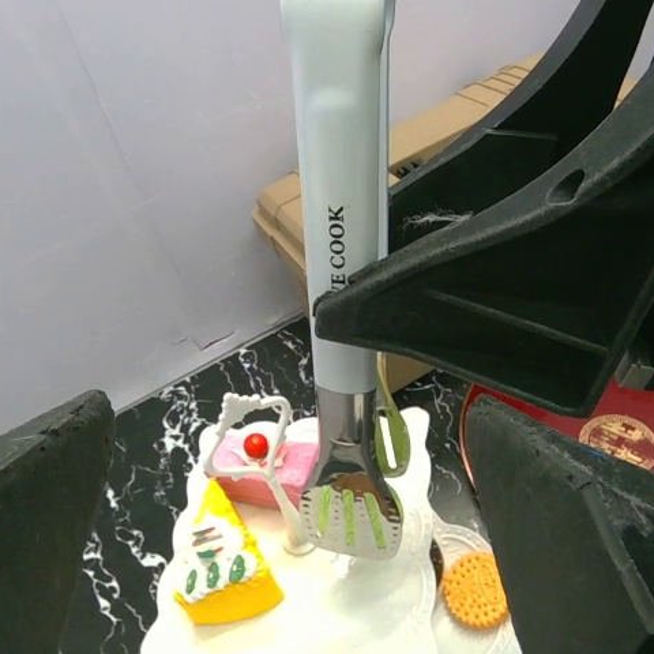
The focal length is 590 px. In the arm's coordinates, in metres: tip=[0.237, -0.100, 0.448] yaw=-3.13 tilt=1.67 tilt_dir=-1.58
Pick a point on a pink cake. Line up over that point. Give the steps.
Pink cake: pixel (245, 489)
Spot straight below the gripper: (383, 640)
Error right in the picture ~ -0.068 m
Error up in the picture ~ 0.082 m
Picture right, in the arm's axes = (cos(yaw), sin(yaw)) = (cos(-3.13), sin(-3.13)) = (-1.000, -0.012)
Picture up, in the arm's axes = (-sin(yaw), cos(yaw)) = (0.012, -1.000)
Move = error right * picture right + error up * picture up = -0.068 * (-1.000, -0.012) + 0.082 * (0.012, -1.000) = (0.069, -0.081) m
Goal = tip + move = (0.237, -0.100) + (0.069, -0.081) = (0.306, -0.181) m
Distance to move = sqrt(0.069**2 + (-0.081)**2) = 0.106 m
Lined up already (within 0.02 m)? 0.106 >= 0.02, so no
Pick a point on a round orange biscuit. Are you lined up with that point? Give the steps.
Round orange biscuit: pixel (470, 585)
Spot straight below the gripper: (383, 640)
Error right in the picture ~ 0.049 m
Error up in the picture ~ 0.066 m
Picture right, in the arm's axes = (cos(yaw), sin(yaw)) = (cos(-3.13), sin(-3.13)) = (-1.000, -0.012)
Picture up, in the arm's axes = (-sin(yaw), cos(yaw)) = (0.012, -1.000)
Move = error right * picture right + error up * picture up = 0.049 * (-1.000, -0.012) + 0.066 * (0.012, -1.000) = (-0.048, -0.067) m
Goal = tip + move = (0.237, -0.100) + (-0.048, -0.067) = (0.189, -0.167) m
Distance to move = sqrt((-0.048)**2 + (-0.067)**2) = 0.082 m
Lined up (within 0.02 m)? 0.082 >= 0.02, so no
